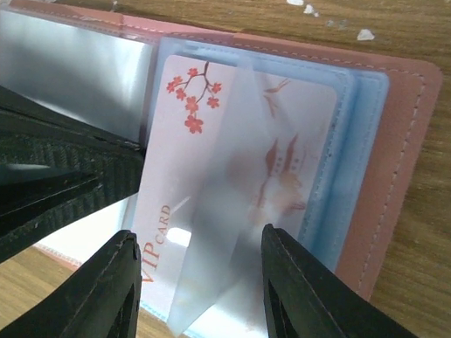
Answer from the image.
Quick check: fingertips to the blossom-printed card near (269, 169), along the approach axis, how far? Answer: About 1.1 centimetres
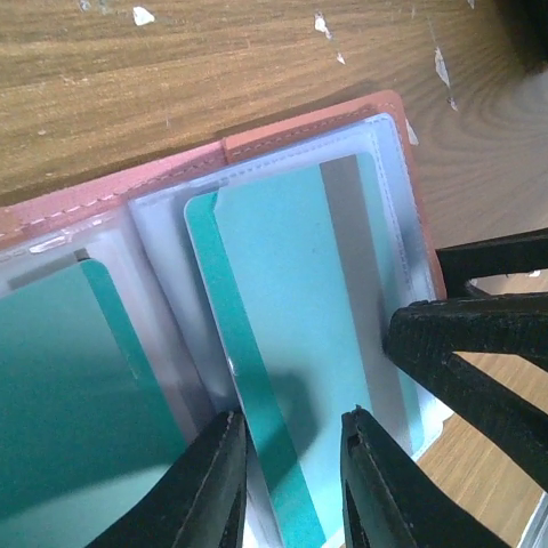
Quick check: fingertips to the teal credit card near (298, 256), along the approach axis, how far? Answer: About 2.0 centimetres
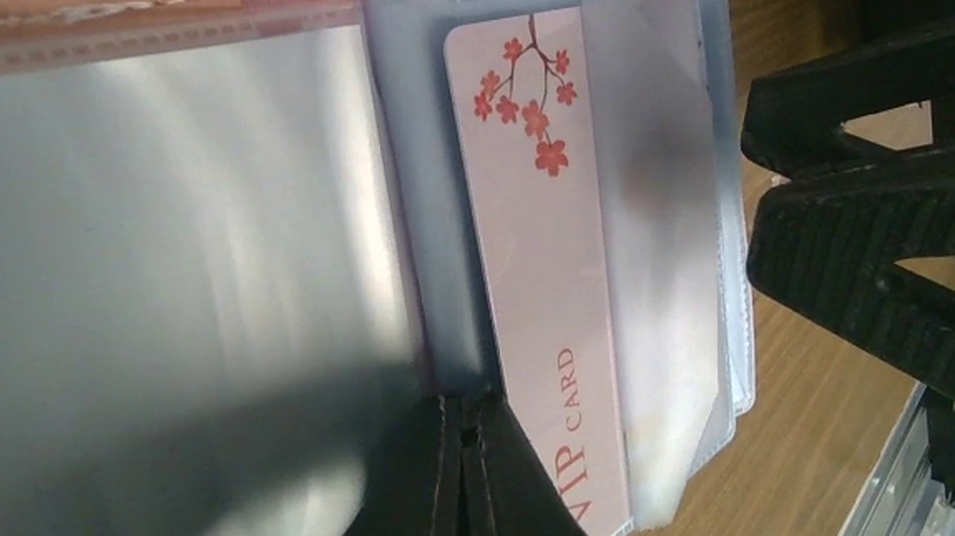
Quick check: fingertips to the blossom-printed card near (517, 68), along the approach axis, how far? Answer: About 1.8 centimetres
